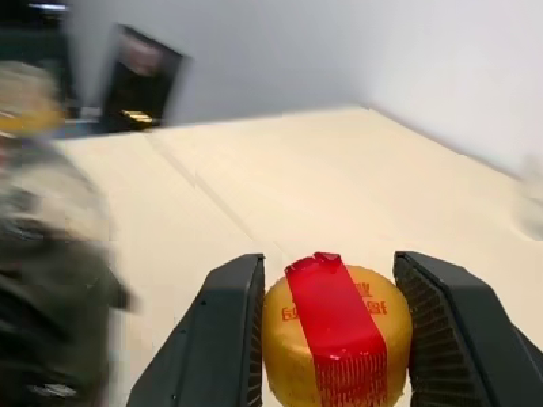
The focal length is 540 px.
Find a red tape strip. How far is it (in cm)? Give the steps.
Pixel: (344, 338)
Endpoints: (309, 343), (375, 324)
Size in the image = sqrt((375 - 309)^2 + (343 - 324)^2) = 69 px
Actual size: about 1.1 cm
Depth = focal length * actual size / size in the image = 540 * 1.1 / 69 = 8.6 cm
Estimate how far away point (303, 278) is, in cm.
9.4
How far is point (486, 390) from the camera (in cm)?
6.4
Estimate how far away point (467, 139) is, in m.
0.751
